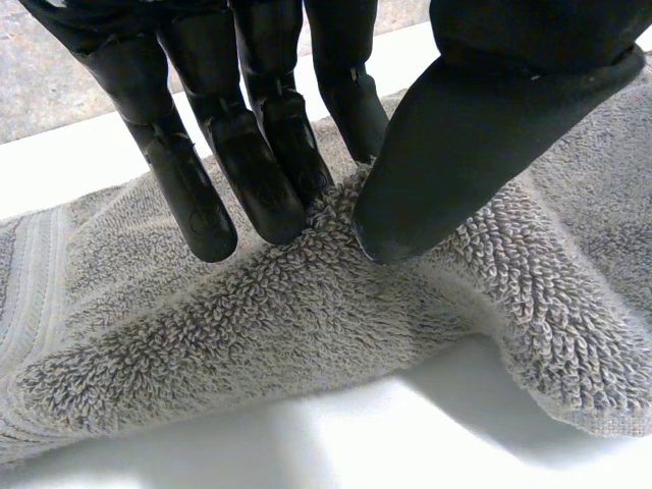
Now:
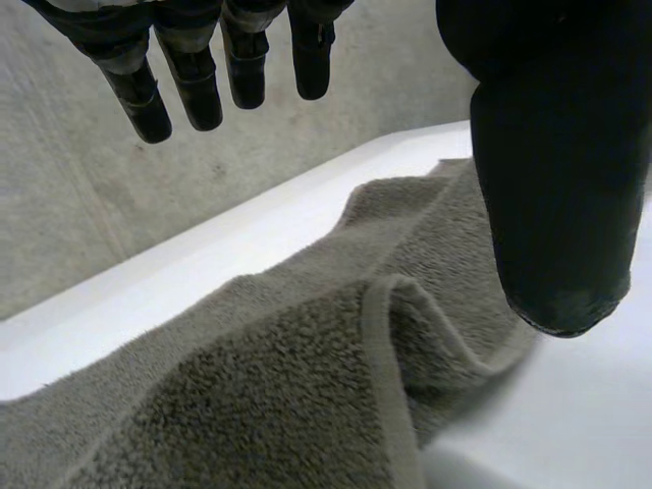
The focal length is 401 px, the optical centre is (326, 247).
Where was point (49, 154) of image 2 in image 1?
out of view
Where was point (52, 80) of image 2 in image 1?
out of view
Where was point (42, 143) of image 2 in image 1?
out of view
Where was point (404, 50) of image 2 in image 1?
out of view
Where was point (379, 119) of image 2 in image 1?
out of view
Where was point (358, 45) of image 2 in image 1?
out of view
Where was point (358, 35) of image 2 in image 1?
out of view
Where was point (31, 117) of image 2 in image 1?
out of view
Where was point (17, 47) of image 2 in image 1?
out of view
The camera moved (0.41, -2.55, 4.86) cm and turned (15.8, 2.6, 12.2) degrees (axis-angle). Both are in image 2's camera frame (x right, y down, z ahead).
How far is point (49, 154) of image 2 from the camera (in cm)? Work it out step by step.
In image 1: out of view, so can't triangulate
Estimated depth: about 55.7 cm
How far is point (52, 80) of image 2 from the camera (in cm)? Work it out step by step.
In image 1: out of view, so can't triangulate
Estimated depth: about 55.3 cm
